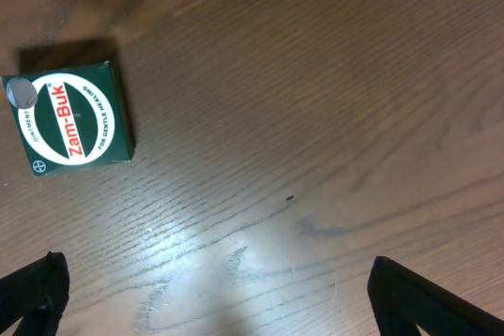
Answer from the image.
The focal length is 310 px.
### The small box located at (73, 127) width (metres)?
0.063

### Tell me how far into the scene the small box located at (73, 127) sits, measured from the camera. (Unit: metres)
0.183

